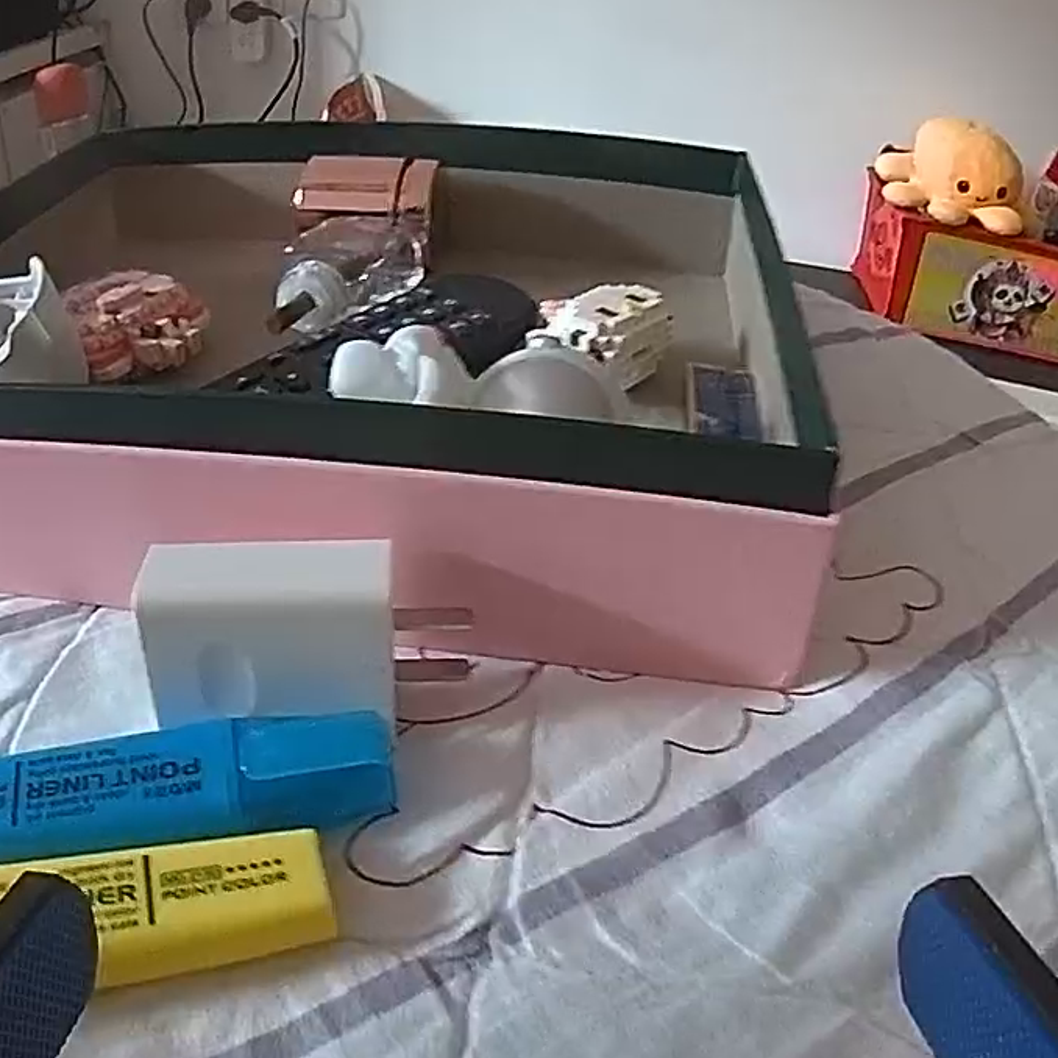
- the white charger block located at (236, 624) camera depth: 6.7 inches
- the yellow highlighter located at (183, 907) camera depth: 5.8 inches
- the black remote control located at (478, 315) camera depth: 11.2 inches
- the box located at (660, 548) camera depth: 7.2 inches
